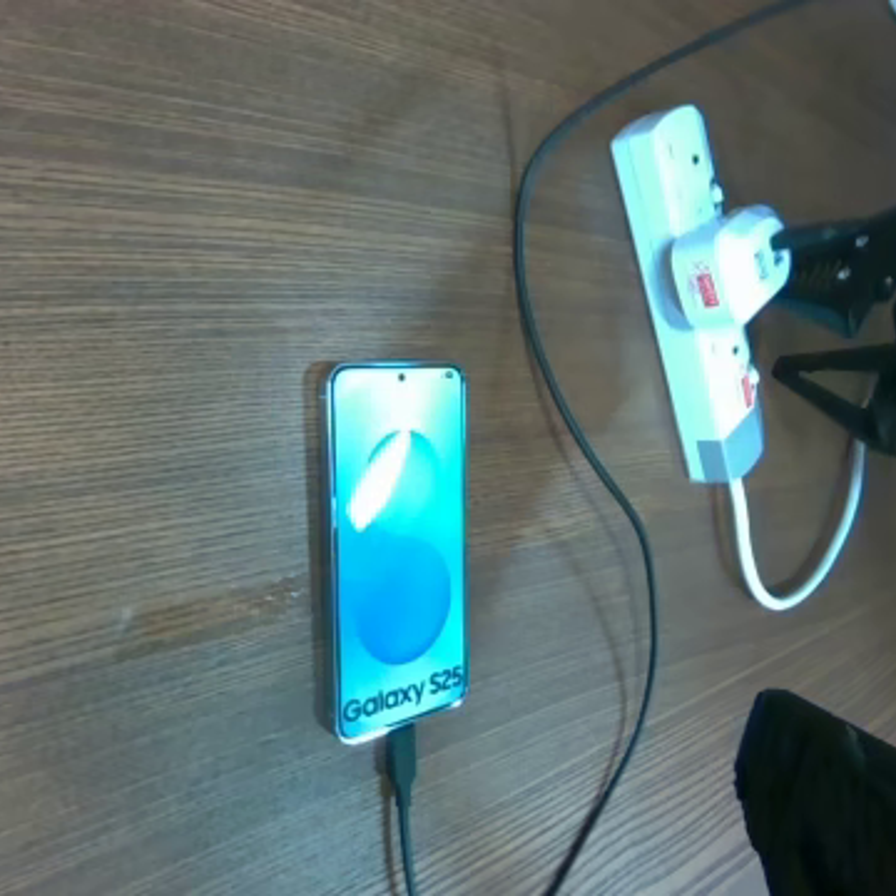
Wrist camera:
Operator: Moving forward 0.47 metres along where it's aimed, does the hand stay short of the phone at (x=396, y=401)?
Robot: Nope.
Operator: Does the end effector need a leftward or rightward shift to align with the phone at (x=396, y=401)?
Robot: I'm going with right.
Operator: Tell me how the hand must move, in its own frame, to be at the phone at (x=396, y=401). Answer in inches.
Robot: Move the gripper 0.7 inches to the right, 2.0 inches down and 8.8 inches forward.
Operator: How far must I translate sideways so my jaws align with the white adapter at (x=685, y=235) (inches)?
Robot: 6.7 inches to the right, roughly.
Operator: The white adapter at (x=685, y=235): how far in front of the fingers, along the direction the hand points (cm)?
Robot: About 34.4 centimetres, forward only.
